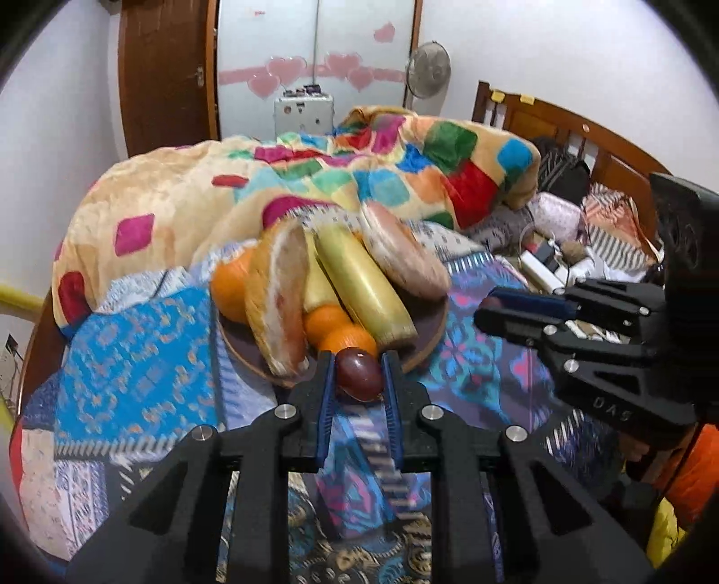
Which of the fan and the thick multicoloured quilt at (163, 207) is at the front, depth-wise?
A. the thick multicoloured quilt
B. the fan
A
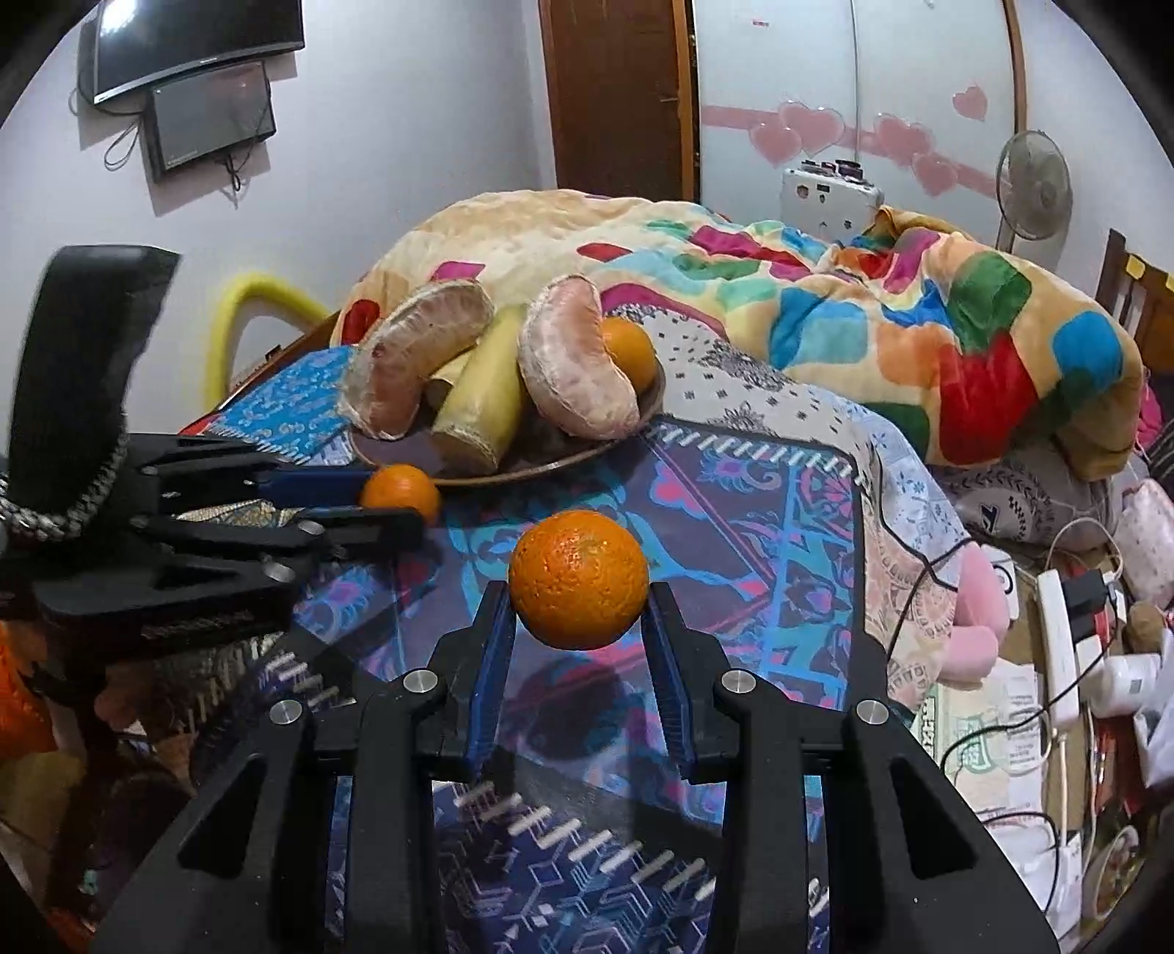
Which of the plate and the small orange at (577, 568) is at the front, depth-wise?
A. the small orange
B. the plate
A
